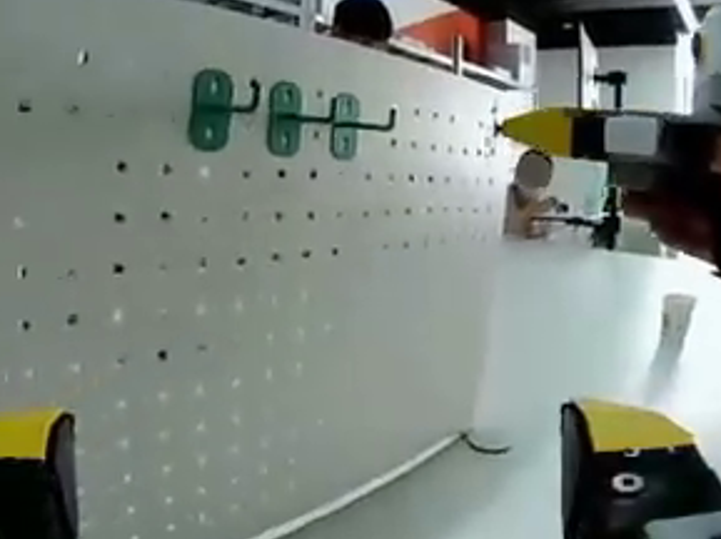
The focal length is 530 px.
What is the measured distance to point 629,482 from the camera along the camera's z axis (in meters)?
0.084

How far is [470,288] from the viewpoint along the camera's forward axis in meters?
0.511

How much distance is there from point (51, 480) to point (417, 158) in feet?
1.200

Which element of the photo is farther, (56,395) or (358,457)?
(358,457)

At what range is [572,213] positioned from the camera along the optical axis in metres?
2.206

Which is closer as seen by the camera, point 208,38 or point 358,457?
point 208,38

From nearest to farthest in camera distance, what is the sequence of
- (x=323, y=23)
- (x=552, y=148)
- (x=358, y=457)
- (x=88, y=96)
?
(x=88, y=96) → (x=552, y=148) → (x=358, y=457) → (x=323, y=23)

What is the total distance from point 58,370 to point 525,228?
219.8 centimetres

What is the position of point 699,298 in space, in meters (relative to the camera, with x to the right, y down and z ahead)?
(0.885, 0.117, 1.179)

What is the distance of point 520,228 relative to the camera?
224.9 cm

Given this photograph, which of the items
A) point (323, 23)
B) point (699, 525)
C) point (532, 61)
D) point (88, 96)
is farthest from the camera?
point (532, 61)

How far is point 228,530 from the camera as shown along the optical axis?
13.53 inches

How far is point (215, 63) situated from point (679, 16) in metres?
5.535

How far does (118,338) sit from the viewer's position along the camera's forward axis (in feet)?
0.837

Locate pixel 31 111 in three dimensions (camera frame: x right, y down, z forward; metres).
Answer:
(-0.147, -0.065, 0.195)

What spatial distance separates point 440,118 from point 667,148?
0.216m

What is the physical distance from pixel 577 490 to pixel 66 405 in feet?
0.800

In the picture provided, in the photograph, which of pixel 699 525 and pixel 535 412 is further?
pixel 535 412

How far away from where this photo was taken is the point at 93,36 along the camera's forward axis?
207mm

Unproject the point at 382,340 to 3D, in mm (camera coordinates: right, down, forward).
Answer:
(18, 57, 421)

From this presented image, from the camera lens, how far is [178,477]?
302 millimetres

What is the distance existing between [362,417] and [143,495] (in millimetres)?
192

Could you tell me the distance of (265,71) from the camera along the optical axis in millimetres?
285
